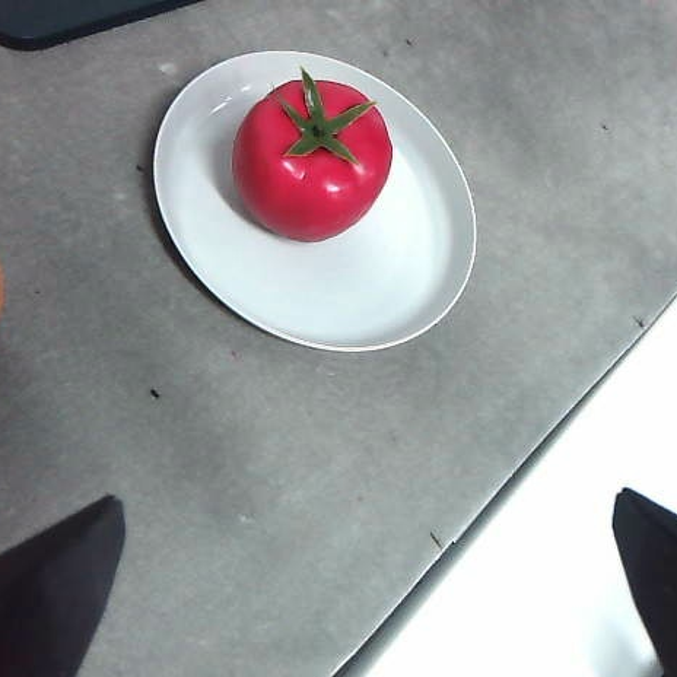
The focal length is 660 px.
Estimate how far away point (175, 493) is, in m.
0.302
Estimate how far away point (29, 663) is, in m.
0.094
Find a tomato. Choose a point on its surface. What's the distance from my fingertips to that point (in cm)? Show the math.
Where the fingertips would meet: pixel (376, 510), depth ≈ 12.3 cm
Tomato: pixel (312, 149), depth ≈ 32.2 cm
Ahead = object depth - fingertip depth = 32.2 - 12.3 = 19.9 cm
Right of the fingertips ≈ -2.9 cm
Down from the fingertips ≈ -12.8 cm
Total distance = √(ahead² + right² + down²) = √(19.9² + (-2.9)² + (-12.8)²) = 23.8 cm
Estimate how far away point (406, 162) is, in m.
0.415
